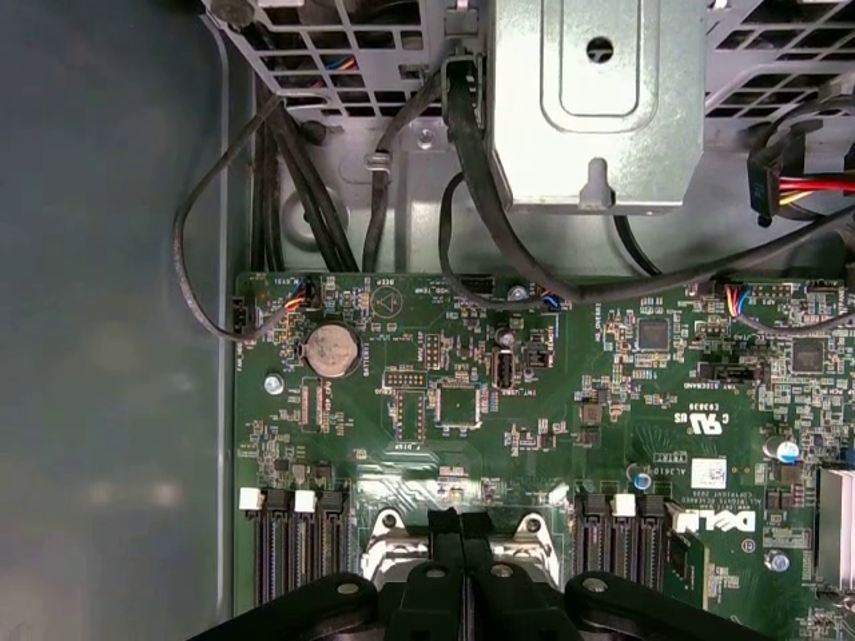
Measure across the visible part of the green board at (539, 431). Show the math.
Physical size ≈ 22.6 cm
Opposite edges: (235, 382), (814, 476)
Apparent size = √((814 - 235)² + (476 - 382)²) = 587 px
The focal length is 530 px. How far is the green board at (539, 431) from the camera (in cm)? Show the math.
Distance from the camera = focal length × physical size / apparent size = 530 × 22.6 / 587 = 20.4 cm
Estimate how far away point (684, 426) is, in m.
0.201
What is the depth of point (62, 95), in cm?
11.8
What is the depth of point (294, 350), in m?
0.207
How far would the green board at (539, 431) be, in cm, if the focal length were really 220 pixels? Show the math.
Distance from the camera = focal length × physical size / apparent size = 220 × 22.6 / 587 = 8.5 cm
